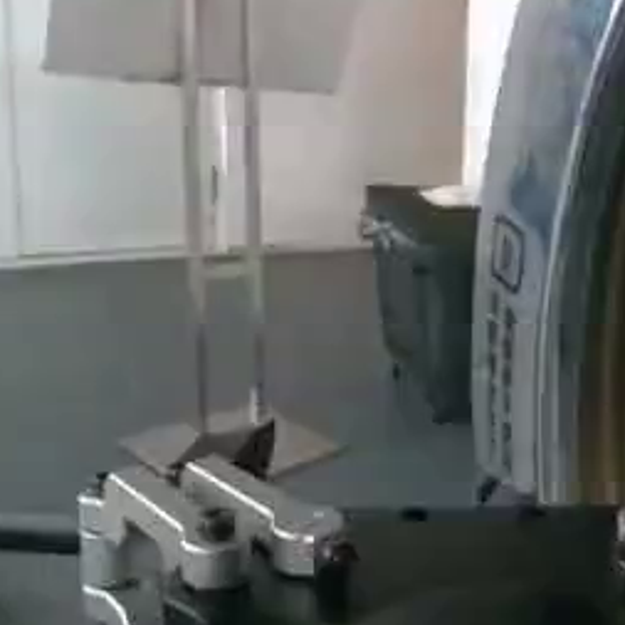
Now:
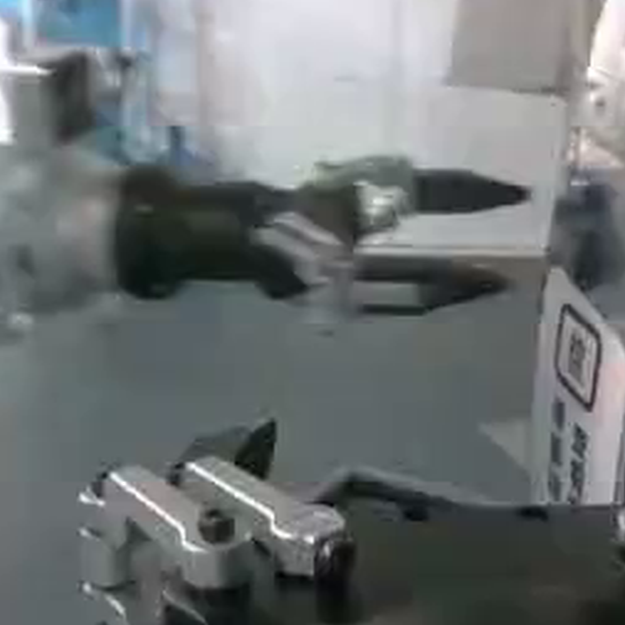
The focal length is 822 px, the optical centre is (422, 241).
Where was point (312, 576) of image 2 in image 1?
on the gripper
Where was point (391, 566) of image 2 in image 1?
on the gripper
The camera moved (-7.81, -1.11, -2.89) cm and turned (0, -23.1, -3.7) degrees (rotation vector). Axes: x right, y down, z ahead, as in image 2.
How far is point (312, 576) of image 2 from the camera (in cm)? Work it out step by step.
Match in image 1: it moves with the camera, so can't triangulate
Estimated depth ≈ 13.2 cm
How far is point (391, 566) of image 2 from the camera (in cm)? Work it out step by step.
Match in image 1: it moves with the camera, so can't triangulate
Estimated depth ≈ 13.6 cm
